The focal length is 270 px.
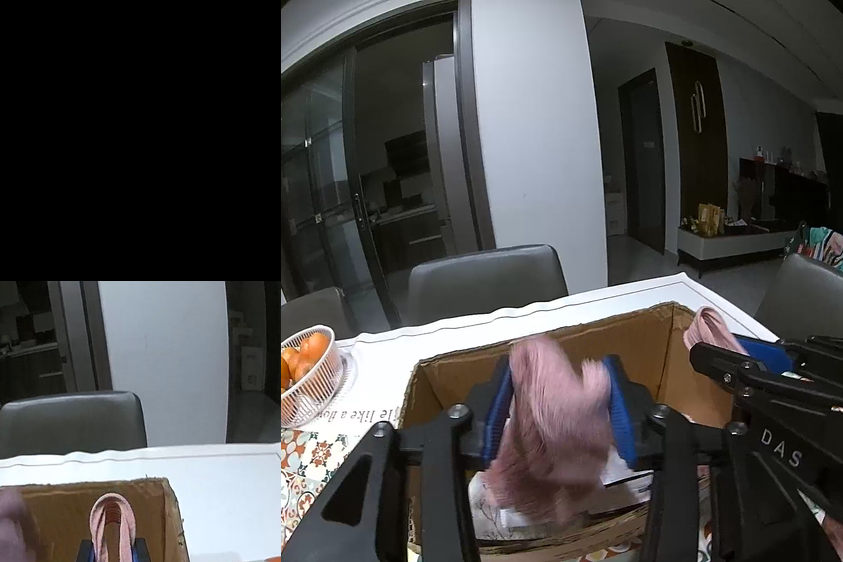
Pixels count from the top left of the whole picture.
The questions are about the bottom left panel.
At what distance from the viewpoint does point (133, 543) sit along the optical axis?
0.111m

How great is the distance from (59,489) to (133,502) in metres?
0.057

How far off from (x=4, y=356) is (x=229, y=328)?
2.921 meters

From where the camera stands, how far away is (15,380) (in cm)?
322.1

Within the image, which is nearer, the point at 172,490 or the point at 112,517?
the point at 112,517

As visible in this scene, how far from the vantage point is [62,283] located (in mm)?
1312

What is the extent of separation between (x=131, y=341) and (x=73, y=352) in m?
0.386

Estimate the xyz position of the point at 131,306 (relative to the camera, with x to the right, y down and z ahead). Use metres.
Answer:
(-0.031, -0.548, 1.190)

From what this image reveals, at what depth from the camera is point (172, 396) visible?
135.6 cm

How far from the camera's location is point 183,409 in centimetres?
138.3

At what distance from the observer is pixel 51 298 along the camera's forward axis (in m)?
1.412

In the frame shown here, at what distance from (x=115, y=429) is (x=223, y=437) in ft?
3.309

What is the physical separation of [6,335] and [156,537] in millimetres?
3953

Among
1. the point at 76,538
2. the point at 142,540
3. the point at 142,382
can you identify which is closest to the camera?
the point at 142,540

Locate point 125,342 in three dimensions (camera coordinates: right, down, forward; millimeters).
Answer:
(-63, -382, 1260)

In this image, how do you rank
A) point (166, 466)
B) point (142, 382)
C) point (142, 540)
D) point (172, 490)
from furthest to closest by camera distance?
1. point (142, 382)
2. point (166, 466)
3. point (172, 490)
4. point (142, 540)

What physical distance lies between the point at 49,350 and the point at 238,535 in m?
3.235

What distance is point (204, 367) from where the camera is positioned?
4.245ft

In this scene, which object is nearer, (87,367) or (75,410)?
(75,410)

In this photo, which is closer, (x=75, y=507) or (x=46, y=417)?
(x=75, y=507)

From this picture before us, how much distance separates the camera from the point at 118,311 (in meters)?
1.202

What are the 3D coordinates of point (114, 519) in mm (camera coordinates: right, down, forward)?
(-12, 47, 123)

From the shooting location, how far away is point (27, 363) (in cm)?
317.2
